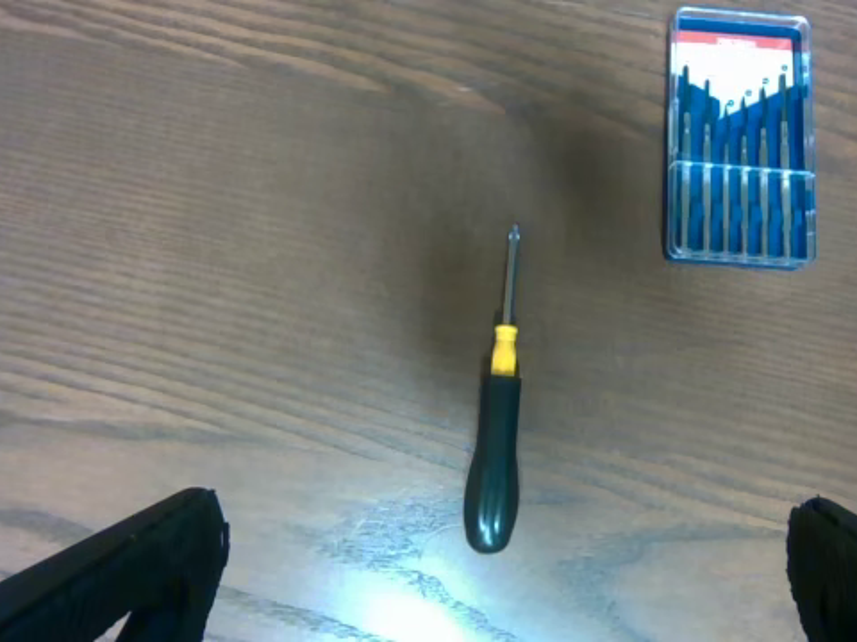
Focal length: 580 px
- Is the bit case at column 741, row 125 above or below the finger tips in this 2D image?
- The bit case at column 741, row 125 appears above the finger tips in the 2D image.
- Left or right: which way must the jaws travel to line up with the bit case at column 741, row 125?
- Right, judging by the image.
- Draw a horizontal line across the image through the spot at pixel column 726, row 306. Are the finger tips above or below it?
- In the image, the finger tips are below the spot at pixel column 726, row 306.
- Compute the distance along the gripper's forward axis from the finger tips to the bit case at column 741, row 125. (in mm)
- 237 mm more.
